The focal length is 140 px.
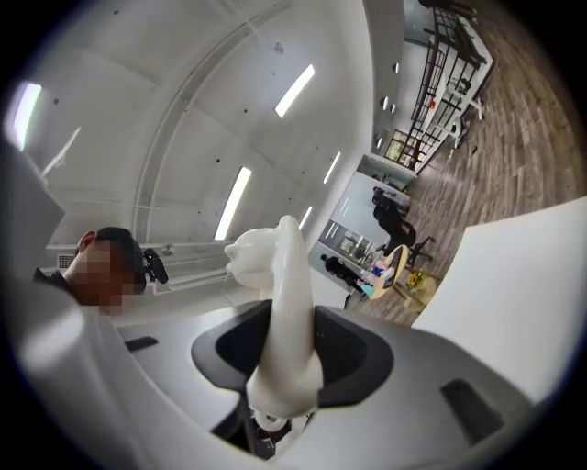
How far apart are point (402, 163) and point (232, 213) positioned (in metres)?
6.195

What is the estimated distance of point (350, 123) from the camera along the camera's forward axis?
3.615 metres

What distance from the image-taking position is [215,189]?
97.12 inches

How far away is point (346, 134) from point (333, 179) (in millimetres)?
1805

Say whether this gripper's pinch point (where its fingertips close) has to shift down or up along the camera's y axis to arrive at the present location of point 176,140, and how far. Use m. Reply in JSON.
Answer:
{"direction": "up", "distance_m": 1.372}

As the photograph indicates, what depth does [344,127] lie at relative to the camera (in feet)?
12.798

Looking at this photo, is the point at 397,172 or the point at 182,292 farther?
the point at 397,172

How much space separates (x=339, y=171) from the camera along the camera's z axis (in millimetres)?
5167

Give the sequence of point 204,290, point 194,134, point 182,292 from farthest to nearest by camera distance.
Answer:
point 204,290 > point 182,292 > point 194,134

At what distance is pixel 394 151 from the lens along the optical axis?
4.321 m

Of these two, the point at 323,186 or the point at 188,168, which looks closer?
the point at 188,168

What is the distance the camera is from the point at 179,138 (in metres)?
1.415

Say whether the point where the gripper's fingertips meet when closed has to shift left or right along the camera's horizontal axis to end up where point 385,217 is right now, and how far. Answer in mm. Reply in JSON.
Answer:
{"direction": "right", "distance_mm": 1251}

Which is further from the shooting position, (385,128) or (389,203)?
(385,128)

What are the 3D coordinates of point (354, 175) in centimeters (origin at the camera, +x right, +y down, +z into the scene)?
(248.2, -226.0, 496.6)

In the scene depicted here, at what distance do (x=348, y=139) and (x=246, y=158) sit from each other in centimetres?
413.3

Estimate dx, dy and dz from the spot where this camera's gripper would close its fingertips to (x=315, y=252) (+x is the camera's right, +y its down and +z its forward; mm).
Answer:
(989, 803, 5651)

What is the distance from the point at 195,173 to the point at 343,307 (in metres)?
5.509

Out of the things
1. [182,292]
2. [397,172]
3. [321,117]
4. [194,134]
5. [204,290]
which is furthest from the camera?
[397,172]

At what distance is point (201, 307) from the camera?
2.089 m

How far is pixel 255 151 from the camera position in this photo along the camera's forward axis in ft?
8.849

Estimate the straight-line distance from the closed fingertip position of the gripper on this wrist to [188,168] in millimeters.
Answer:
2622

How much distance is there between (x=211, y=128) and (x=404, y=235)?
3.350 meters

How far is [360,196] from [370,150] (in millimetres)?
1935

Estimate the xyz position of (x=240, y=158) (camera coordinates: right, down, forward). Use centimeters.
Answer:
(-104.5, -152.2, 252.6)

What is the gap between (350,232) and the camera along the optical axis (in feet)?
16.726

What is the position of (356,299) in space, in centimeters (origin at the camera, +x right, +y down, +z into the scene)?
(203.8, 212.0, 388.0)
